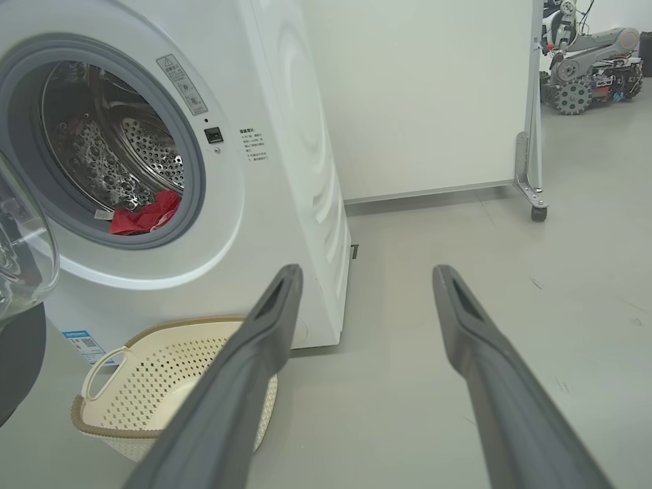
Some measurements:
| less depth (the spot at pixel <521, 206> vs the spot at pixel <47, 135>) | the spot at pixel <47, 135> |
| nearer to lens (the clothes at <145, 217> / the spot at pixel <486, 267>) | the clothes at <145, 217> |
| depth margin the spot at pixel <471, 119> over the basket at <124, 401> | 42.1 cm |
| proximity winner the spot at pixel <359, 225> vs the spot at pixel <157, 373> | the spot at pixel <157, 373> |
